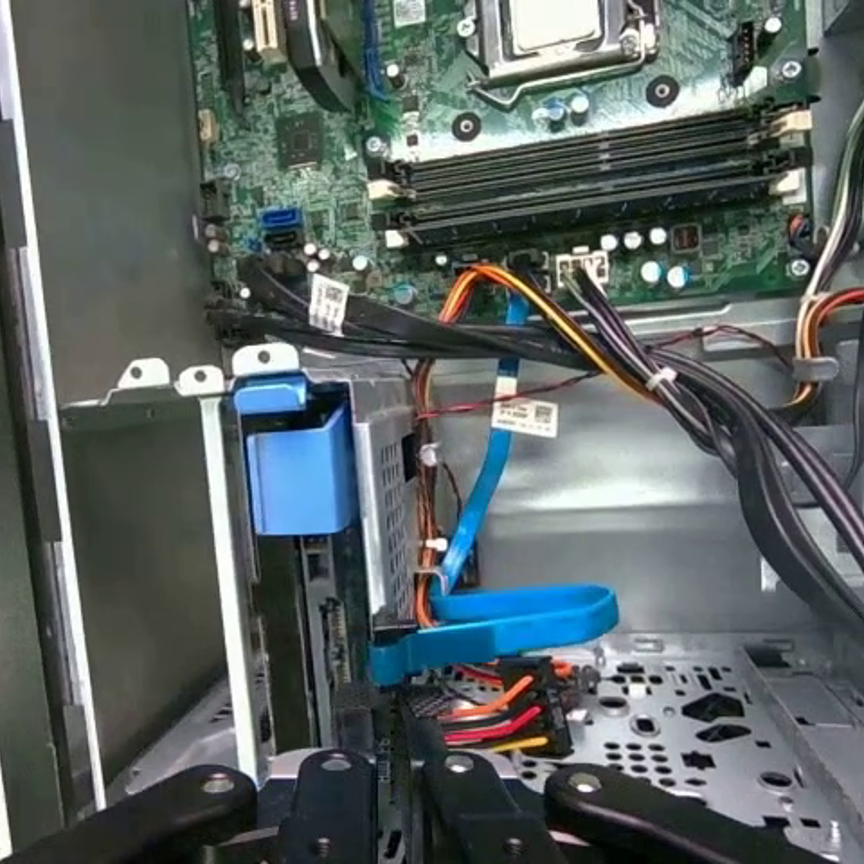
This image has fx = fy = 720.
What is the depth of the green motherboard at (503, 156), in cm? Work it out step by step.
True span ~ 24.1 cm
Endpoints: (204, 156), (809, 156)
Span in pixels = 809 - 204 = 605 px
Depth = focal length * true span / span in pixels = 720 * 24.1 / 605 = 28.7 cm
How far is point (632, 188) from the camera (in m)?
0.272
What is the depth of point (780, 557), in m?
0.185
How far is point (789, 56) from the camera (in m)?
0.261
